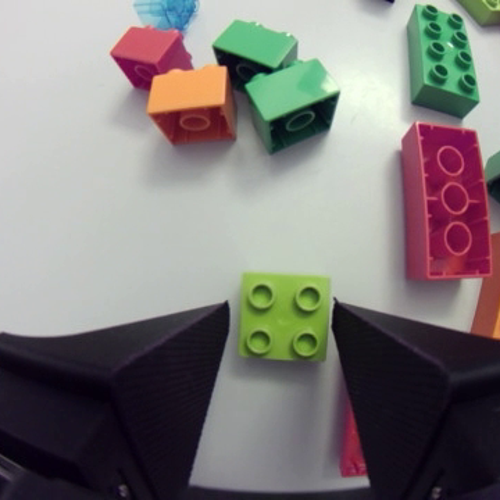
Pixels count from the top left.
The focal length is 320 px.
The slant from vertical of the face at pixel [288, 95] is 90 degrees.
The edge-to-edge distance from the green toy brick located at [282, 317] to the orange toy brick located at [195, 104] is 6 cm.
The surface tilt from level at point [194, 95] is 2 degrees.
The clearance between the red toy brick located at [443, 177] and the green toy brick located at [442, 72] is 2 cm.
